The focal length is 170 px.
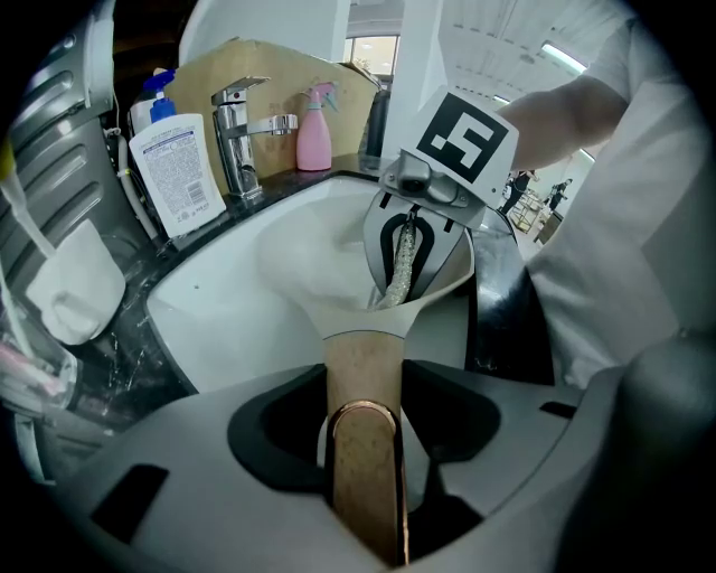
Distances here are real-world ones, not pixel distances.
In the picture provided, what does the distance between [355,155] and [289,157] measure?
0.998 ft

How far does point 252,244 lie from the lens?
237 mm

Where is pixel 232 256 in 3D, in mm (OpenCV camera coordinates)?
(-187, -39, 213)

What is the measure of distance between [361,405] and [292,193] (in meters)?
0.322

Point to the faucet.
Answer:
(241, 124)

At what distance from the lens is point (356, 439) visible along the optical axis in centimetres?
6.0

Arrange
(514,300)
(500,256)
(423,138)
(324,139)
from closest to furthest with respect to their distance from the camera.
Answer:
1. (423,138)
2. (514,300)
3. (500,256)
4. (324,139)

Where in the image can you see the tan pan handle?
(360, 382)

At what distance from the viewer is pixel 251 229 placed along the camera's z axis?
0.749ft

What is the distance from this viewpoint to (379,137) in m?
1.220

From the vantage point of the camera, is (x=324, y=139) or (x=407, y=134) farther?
(x=324, y=139)

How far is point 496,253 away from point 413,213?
137 millimetres

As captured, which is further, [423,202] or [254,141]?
[254,141]

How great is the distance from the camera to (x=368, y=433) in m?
0.061

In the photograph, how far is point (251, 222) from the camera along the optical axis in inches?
8.82

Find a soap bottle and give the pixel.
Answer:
[173,158]

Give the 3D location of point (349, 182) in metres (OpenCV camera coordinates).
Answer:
(-0.024, -0.237, 0.366)

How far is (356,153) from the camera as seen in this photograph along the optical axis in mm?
547

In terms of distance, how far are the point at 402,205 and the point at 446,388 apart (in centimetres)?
15.1

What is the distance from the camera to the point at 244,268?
226mm
